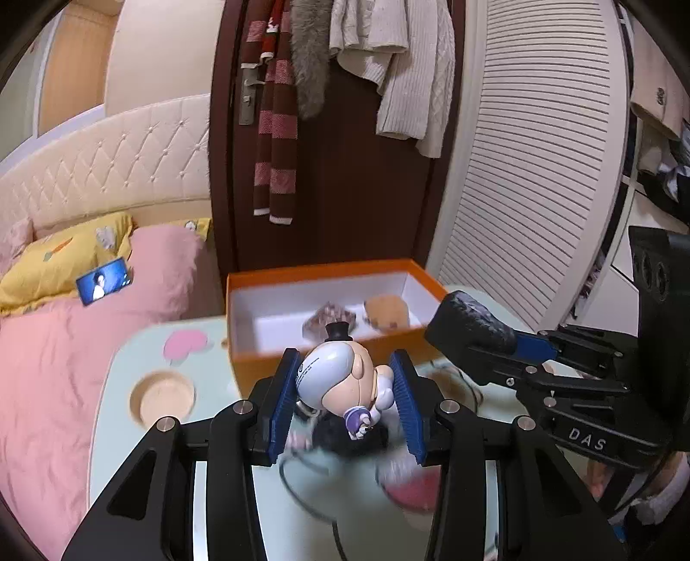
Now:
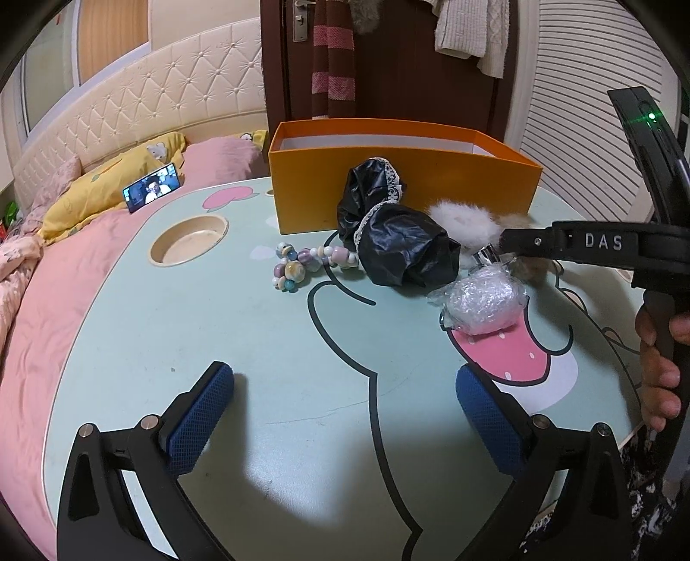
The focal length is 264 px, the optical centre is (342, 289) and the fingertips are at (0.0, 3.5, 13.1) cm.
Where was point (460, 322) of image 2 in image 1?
[390, 483]
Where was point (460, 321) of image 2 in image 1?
[389, 483]
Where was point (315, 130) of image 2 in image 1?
[264, 279]
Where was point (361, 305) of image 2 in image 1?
[318, 474]
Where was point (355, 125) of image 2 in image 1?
[302, 272]
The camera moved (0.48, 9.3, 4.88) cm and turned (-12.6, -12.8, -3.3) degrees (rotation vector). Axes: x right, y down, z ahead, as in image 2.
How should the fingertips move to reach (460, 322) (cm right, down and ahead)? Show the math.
Same point in image 1: (390, 483)
Lens distortion: too large to triangulate
Depth: about 12.2 cm
Right of the camera: about 5.9 cm
Down from the camera: about 1.7 cm
Offset = (right, down, depth) - fingertips = (5.9, 1.7, 12.2) - (0.0, 3.5, 13.1) = (5.9, -1.8, -0.9) cm
Between the fingers? no
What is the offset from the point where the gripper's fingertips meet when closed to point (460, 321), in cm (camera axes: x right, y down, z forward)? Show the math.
Same point in image 1: (389, 483)
Lens distortion: too large to triangulate
Depth: about 12.1 cm
Right of the camera: about 5.9 cm
Down from the camera: about 1.6 cm
Offset = (right, down, depth) - fingertips = (5.9, 1.6, 12.1) - (0.0, 3.5, 13.1) = (5.9, -1.9, -1.0) cm
Between the fingers? no
